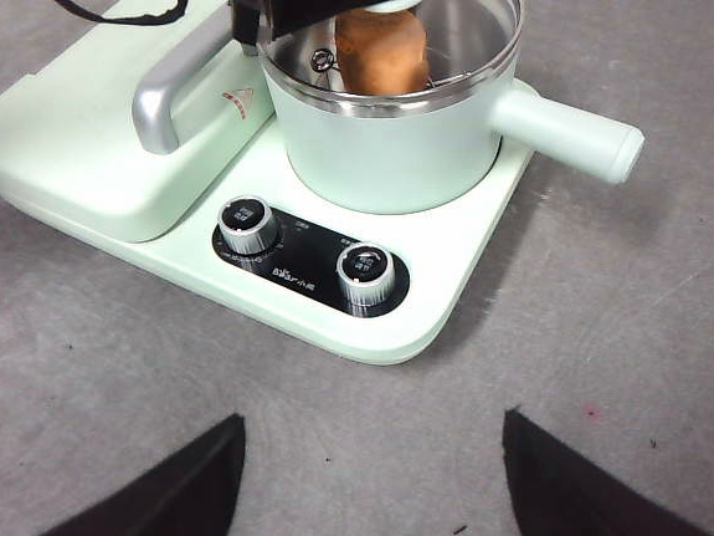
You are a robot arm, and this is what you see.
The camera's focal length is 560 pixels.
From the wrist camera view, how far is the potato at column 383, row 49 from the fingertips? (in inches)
10.4 inches

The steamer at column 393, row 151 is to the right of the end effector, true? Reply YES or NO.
YES

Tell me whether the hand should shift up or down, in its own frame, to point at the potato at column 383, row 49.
up

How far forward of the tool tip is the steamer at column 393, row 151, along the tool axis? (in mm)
224 millimeters

